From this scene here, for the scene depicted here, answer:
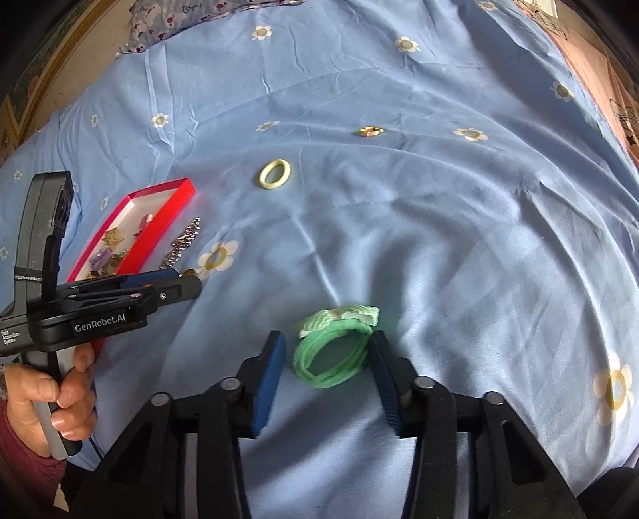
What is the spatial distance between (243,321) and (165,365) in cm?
6.8

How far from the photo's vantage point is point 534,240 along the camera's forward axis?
0.415ft

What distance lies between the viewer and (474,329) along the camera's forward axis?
10.9 centimetres

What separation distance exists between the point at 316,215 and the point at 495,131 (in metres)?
0.29

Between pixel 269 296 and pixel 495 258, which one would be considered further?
pixel 269 296

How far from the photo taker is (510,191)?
0.16m

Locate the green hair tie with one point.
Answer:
(332,355)

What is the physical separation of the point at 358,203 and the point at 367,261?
0.210 ft

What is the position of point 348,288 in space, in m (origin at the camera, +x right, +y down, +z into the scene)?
(0.014, 0.009, 0.147)

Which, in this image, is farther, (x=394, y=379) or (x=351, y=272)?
(x=351, y=272)

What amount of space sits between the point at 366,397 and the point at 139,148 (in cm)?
74.0

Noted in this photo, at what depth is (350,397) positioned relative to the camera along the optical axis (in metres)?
0.10

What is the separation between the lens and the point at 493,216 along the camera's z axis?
15.0cm

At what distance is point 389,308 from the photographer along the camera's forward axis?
0.13 meters

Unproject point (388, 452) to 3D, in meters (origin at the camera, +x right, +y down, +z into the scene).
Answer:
(0.028, 0.079, 0.085)

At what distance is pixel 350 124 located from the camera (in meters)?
0.31

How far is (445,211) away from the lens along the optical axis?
0.16m

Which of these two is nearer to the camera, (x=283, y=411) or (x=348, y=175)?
(x=283, y=411)
